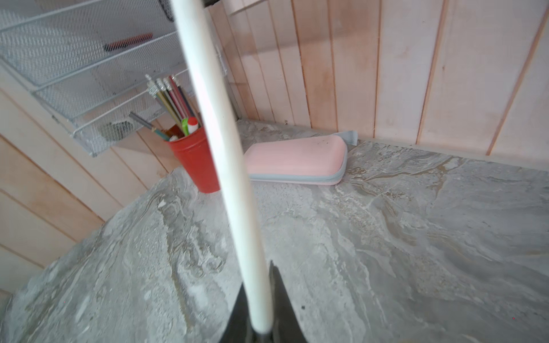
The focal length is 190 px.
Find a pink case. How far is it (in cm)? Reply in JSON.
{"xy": [309, 160], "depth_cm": 28.4}
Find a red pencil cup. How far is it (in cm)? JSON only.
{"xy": [189, 148], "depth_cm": 31.4}
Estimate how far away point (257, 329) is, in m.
0.062
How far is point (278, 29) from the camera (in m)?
0.372
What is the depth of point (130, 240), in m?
0.353
